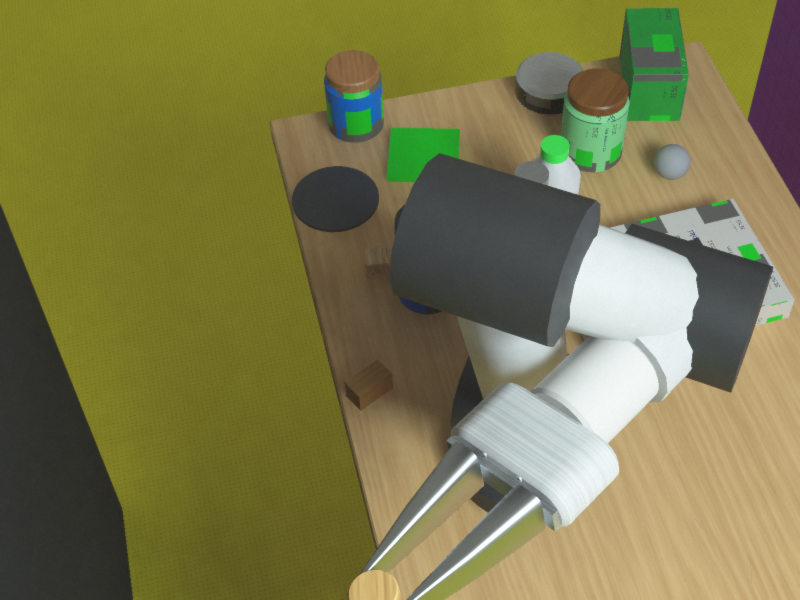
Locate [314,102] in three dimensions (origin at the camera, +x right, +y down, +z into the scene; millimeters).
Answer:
(-189, -436, 2848)

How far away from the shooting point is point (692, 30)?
2.96 meters

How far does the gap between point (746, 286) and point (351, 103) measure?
673 mm

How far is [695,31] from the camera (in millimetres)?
2959

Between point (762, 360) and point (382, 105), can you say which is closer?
point (762, 360)

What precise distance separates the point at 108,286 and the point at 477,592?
1.51 metres

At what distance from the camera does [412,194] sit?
85.1 centimetres

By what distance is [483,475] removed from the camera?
0.95 meters

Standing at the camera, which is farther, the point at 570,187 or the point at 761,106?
the point at 761,106

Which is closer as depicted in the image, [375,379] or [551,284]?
[551,284]

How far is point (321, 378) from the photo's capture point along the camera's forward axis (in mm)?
2385

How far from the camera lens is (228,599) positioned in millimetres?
2115

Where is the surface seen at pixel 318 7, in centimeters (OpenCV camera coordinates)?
(-19.3, -69.2, 305.2)

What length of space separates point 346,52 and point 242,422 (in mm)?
974

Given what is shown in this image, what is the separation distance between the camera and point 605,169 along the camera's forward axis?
152.4cm

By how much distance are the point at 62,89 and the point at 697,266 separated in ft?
7.23

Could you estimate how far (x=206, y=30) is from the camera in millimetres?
3012
